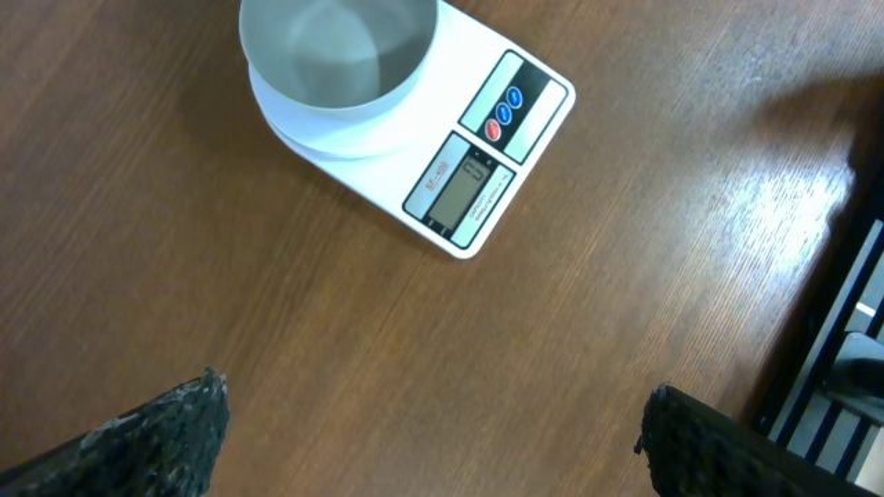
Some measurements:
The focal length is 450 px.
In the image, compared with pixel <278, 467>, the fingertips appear higher.
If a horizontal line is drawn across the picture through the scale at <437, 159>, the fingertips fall below it.
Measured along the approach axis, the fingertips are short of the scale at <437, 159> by 24 cm.
